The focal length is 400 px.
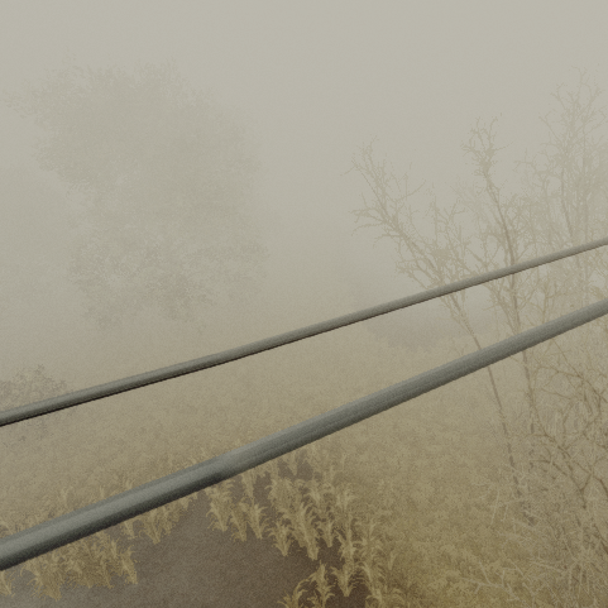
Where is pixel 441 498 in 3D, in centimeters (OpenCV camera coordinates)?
(479, 673, 1402)

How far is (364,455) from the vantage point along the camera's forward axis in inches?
627

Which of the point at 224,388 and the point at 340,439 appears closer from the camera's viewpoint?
the point at 340,439

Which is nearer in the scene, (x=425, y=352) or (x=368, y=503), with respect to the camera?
(x=368, y=503)

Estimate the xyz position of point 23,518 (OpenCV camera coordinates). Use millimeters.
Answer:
(-10620, 8152, 16137)

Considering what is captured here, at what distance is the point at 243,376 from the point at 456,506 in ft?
44.9

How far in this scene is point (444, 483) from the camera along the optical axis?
47.7 feet

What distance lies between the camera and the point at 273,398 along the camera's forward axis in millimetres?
20898

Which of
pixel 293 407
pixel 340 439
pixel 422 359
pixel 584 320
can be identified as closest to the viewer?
pixel 584 320

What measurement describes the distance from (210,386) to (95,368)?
31.1ft

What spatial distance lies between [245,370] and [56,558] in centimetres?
1213

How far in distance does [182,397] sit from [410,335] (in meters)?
14.1

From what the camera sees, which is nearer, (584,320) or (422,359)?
(584,320)

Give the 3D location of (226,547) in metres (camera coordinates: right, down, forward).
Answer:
(-2.55, 8.16, 13.94)

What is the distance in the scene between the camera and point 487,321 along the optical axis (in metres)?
25.8

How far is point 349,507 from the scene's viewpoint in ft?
45.2

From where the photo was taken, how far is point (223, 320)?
31233 mm

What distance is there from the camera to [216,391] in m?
22.8

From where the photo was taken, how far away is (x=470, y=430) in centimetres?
1678

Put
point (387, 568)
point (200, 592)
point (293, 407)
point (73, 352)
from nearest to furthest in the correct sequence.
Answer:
1. point (387, 568)
2. point (200, 592)
3. point (293, 407)
4. point (73, 352)
